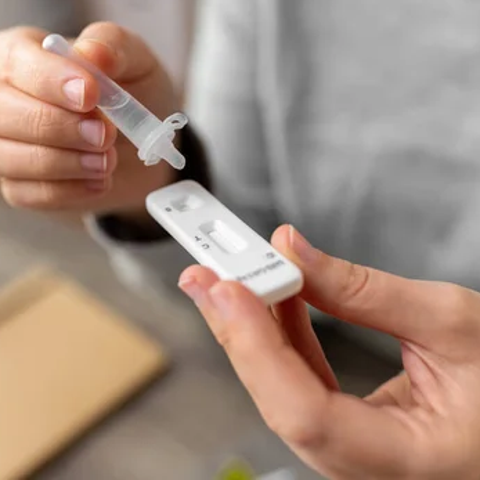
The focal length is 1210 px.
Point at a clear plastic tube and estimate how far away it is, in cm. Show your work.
Position in the image: (129, 112)
Edge pixels: (49, 35), (184, 165)
Size in the image = √((184 - 49)² + (165 - 35)²) = 187 px
Real size ≈ 6.5 cm
Depth = focal length × real size / size in the image = 1210 × 6.5 / 187 = 42.1 cm
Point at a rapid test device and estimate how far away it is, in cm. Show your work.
Position in the image: (223, 241)
Edge pixels: (154, 191), (295, 293)
Size in the image = √((295 - 154)² + (293 - 191)²) = 174 px
Real size ≈ 5.5 cm
Depth = focal length × real size / size in the image = 1210 × 5.5 / 174 = 38.2 cm
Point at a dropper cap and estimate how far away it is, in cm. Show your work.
Position in the image: (163, 143)
Edge pixels: (152, 163), (179, 114)
Size in the image = √((179 - 152)² + (163 - 114)²) = 56 px
Real size ≈ 1.9 cm
Depth = focal length × real size / size in the image = 1210 × 1.9 / 56 = 41.1 cm
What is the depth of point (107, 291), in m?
0.597
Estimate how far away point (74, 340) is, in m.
0.561
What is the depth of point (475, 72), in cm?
52.0
